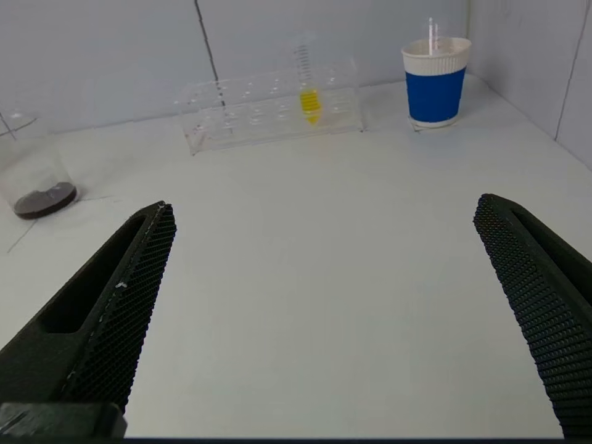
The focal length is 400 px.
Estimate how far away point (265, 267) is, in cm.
34.1
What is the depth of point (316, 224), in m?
0.380
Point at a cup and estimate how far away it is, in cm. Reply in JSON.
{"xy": [435, 69], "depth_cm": 45.0}
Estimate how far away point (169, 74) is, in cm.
66.1
